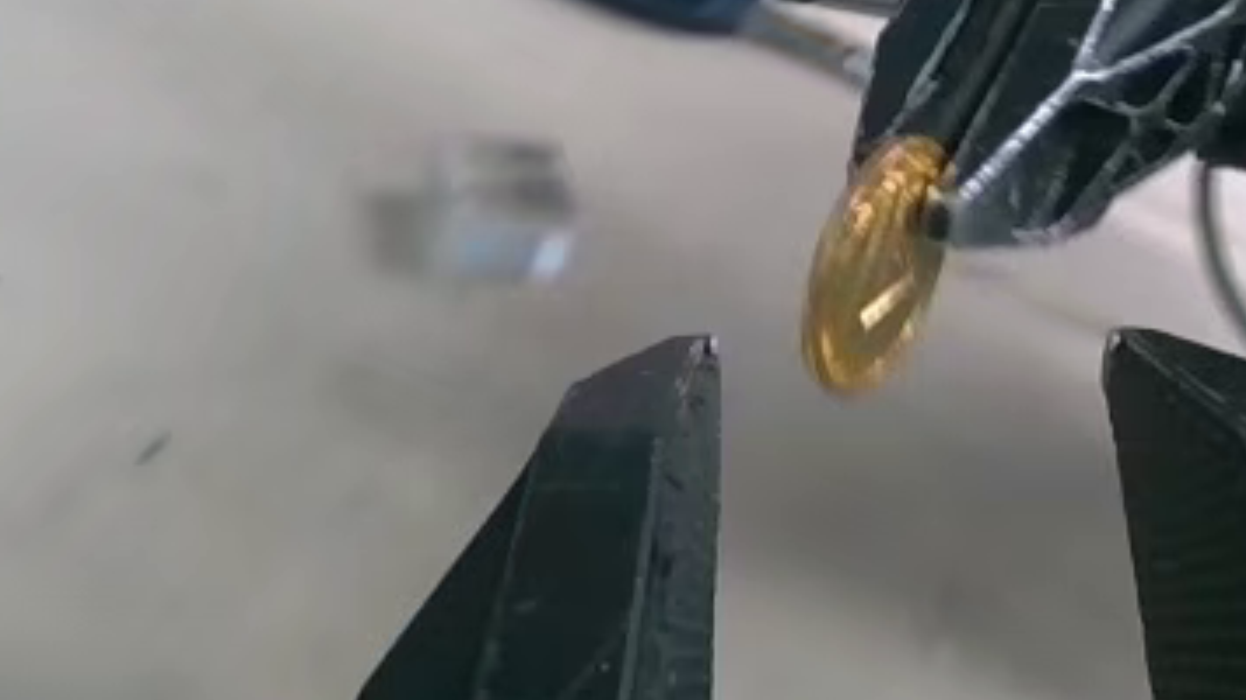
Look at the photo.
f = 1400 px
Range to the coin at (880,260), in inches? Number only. 4.8
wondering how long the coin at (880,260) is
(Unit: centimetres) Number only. 2.4
